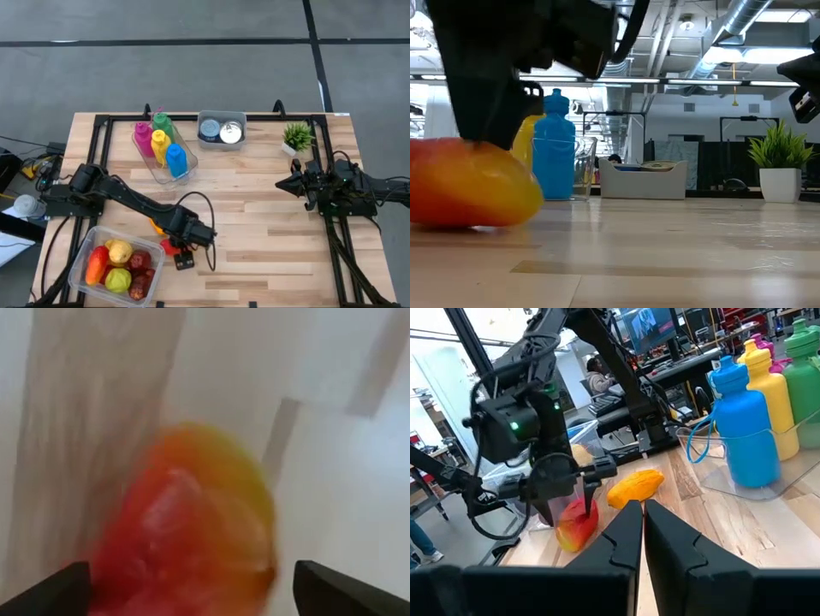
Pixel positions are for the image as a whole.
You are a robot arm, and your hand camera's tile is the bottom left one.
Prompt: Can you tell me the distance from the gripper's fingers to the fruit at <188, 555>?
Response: about 9 mm

